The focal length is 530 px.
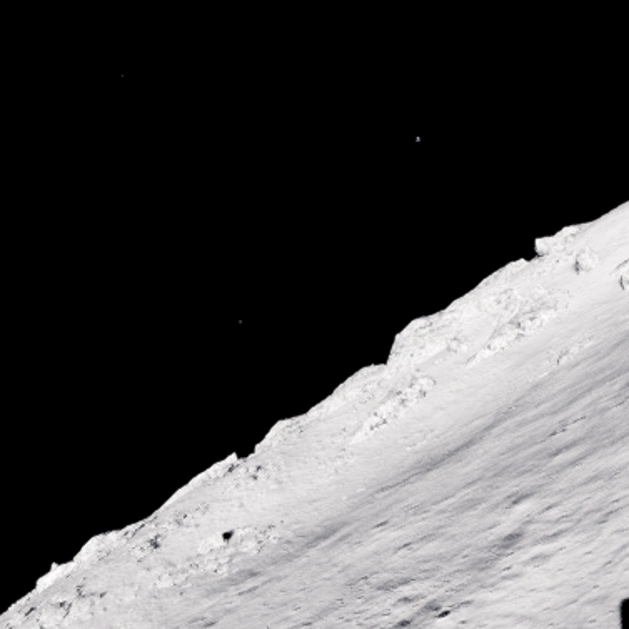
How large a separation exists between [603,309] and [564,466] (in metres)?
35.8

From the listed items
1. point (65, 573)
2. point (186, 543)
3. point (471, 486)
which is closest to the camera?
point (471, 486)

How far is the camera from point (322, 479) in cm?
4962

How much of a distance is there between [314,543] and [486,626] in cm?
2163

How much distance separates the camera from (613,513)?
52.3 feet

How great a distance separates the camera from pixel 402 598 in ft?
61.7

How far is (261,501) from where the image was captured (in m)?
50.3

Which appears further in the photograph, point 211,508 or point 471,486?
point 211,508

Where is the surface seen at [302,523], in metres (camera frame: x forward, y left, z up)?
(41.60, 0.96, -17.20)

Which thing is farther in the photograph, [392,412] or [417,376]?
[417,376]

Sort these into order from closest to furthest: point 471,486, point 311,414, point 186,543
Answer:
1. point 471,486
2. point 186,543
3. point 311,414

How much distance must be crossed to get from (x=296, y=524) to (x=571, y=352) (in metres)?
28.1

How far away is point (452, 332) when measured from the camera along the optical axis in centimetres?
7162

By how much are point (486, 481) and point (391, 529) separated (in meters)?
5.71

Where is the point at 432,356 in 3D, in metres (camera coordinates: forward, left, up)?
(68.94, -15.58, -5.88)

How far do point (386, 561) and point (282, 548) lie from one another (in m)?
16.8

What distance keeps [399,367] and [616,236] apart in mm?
31165

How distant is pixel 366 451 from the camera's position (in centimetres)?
5171

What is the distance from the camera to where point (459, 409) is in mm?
49916

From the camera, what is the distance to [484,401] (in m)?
48.1

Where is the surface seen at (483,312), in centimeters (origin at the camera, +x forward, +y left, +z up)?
(7185, -2292, -25)

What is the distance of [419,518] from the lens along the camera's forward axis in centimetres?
2612

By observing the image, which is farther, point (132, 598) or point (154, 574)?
point (154, 574)
